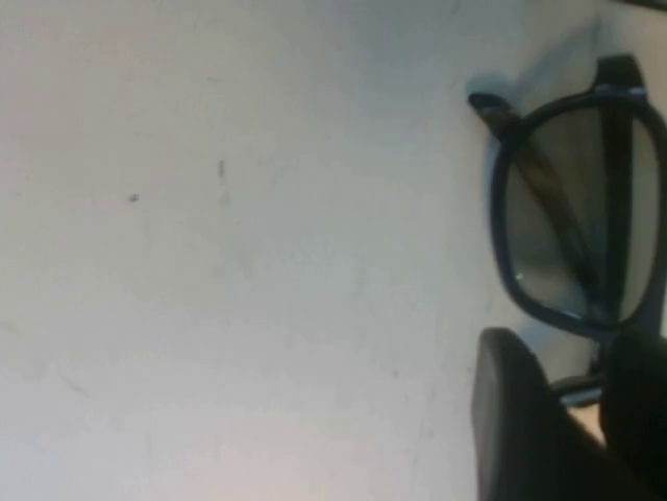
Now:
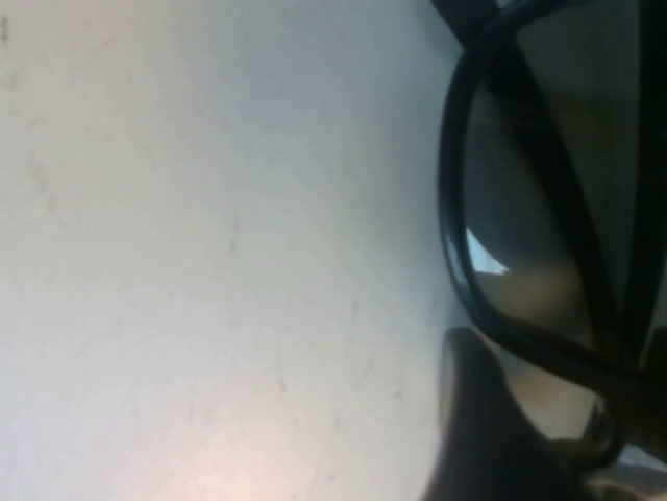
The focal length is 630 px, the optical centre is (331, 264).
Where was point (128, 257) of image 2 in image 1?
[287, 299]
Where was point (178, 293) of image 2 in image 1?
[320, 319]
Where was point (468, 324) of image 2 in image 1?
[513, 314]
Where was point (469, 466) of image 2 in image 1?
on the gripper
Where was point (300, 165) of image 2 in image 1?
[392, 223]
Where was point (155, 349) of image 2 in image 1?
[307, 359]
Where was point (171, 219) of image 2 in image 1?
[313, 270]
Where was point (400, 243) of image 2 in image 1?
[462, 266]
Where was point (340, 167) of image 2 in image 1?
[417, 221]
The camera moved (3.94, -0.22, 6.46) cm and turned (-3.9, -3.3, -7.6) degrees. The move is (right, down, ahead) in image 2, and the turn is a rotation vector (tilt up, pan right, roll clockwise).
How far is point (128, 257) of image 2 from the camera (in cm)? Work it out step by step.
Match in image 1: (287, 299)
Lens distortion: small
Corrected for the turn = (287, 299) rotated by (3.9, 3.3, 7.6) degrees = (322, 252)
Parallax in x = 322 - 128 = 194 px
Pixels from centre = 322 - 331 = -9 px
Depth = (focal length × move right - pixels from centre × move ahead) / parallax = (630 × 3.94 - (-9) × 6.46) / 194 = (2482.2 - (-58.14)) / 194 = 2540.34 / 194 = 13.1 cm
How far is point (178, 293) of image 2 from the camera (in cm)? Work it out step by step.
Match in image 1: (320, 319)
Lens distortion: small
Corrected for the turn = (320, 319) rotated by (3.9, 3.3, 7.6) degrees = (352, 277)
Parallax in x = 352 - 178 = 174 px
Pixels from centre = 352 - 331 = 21 px
Depth = (focal length × move right - pixels from centre × move ahead) / parallax = (630 × 3.94 - 21 × 6.46) / 174 = (2482.2 - 135.66) / 174 = 2346.54 / 174 = 13.5 cm
